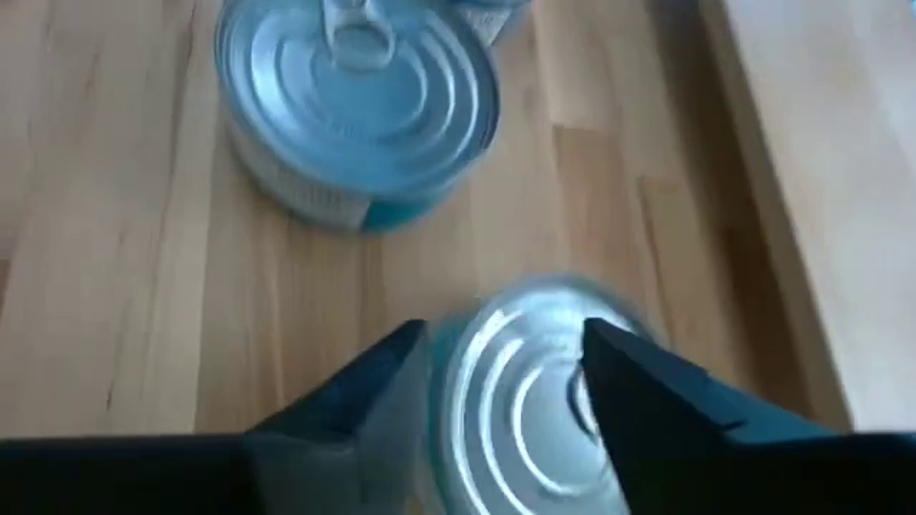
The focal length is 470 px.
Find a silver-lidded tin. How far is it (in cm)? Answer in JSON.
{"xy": [358, 77], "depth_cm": 14.0}
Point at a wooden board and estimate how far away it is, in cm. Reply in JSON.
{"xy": [816, 56], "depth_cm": 23.0}
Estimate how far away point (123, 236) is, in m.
0.130
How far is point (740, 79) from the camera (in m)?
0.204
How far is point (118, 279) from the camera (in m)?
0.126
